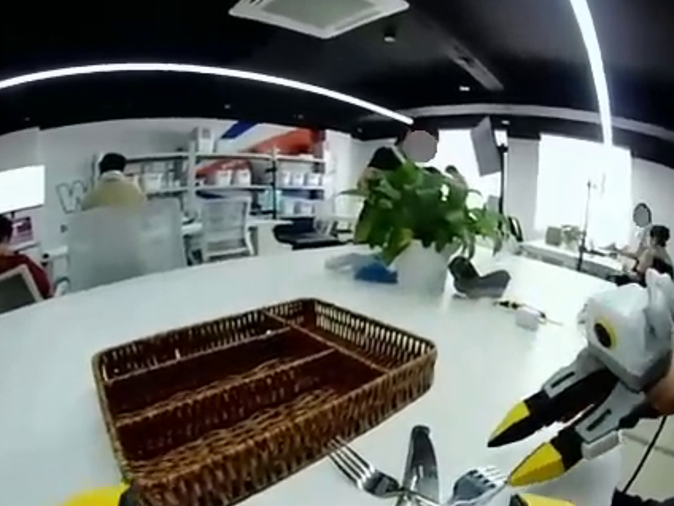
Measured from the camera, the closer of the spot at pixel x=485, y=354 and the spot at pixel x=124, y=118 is the spot at pixel x=485, y=354.
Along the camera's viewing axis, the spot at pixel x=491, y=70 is 346.3 cm out.
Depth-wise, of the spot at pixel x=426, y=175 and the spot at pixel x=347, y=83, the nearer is the spot at pixel x=426, y=175.
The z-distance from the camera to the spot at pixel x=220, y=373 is 35.6 cm.
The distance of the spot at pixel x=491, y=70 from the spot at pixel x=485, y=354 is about 427.6 cm.
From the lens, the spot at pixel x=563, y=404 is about 21.4 cm away.
